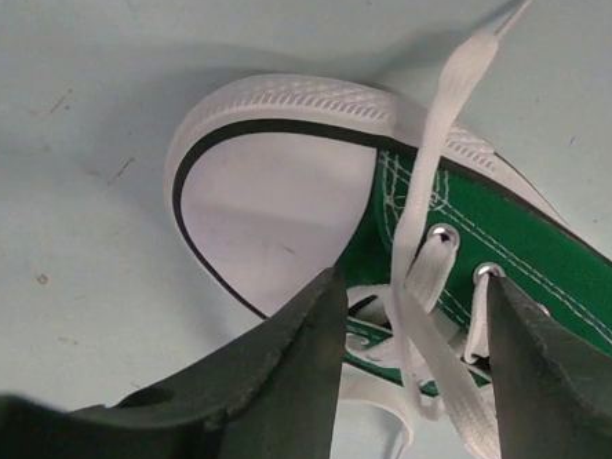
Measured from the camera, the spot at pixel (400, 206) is 162 mm away.
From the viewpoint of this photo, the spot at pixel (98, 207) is 229 mm away.
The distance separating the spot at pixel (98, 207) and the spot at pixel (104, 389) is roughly 84 mm.
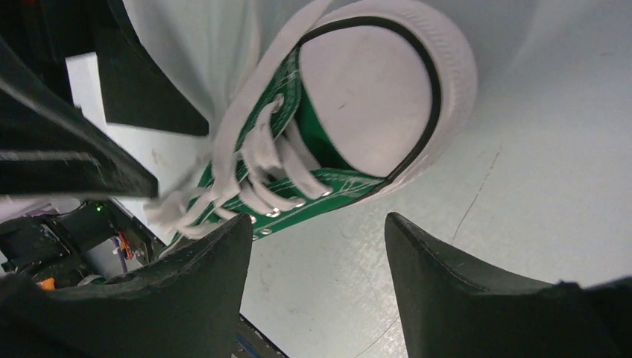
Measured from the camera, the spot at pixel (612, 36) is 110 mm away.
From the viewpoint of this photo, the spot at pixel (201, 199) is 185 mm away.
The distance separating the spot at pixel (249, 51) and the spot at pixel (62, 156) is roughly 118 mm.
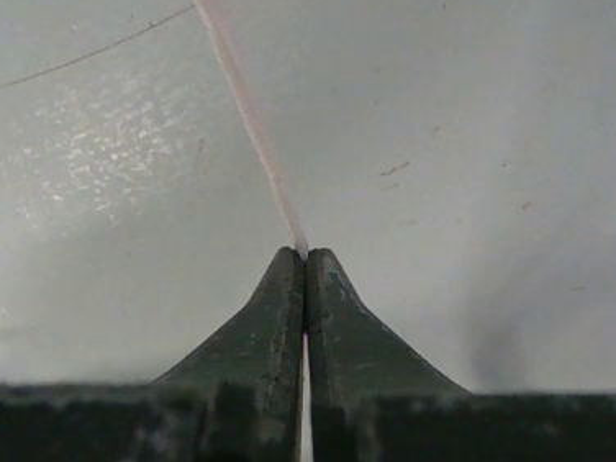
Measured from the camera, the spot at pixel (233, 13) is 197 mm away.
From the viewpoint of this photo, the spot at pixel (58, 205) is 262 mm away.
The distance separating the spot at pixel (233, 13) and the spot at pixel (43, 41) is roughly 70 mm.
